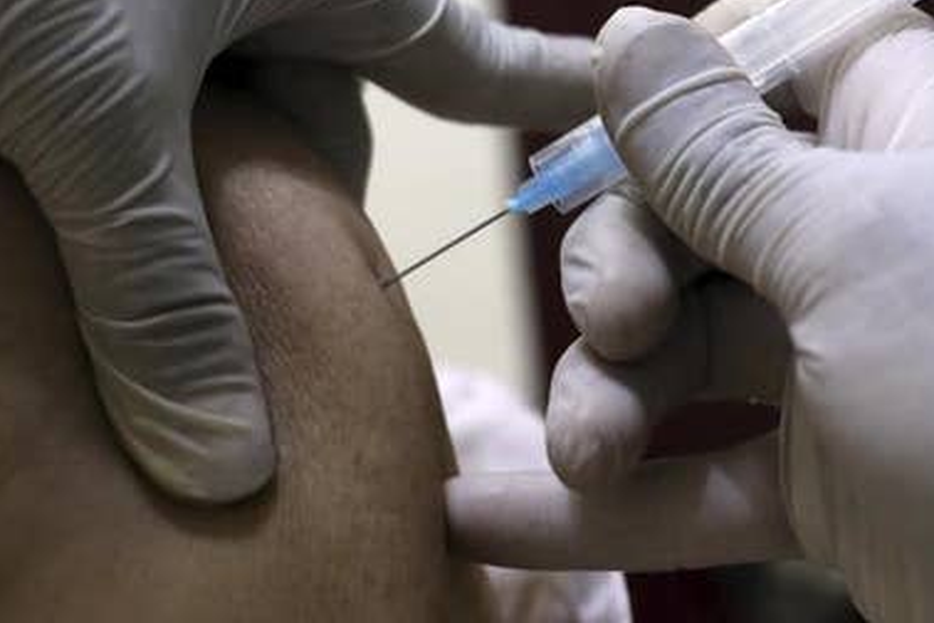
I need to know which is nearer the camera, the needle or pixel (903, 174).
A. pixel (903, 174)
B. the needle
A. pixel (903, 174)
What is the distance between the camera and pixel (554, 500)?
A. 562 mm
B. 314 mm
B. 314 mm
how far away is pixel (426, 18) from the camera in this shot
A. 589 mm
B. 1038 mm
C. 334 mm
C. 334 mm
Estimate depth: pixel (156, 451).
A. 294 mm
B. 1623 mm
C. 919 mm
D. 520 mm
A. 294 mm
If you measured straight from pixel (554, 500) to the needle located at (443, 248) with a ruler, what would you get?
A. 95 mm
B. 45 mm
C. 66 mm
B. 45 mm
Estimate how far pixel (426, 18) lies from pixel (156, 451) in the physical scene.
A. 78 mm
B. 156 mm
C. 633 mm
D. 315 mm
A. 78 mm
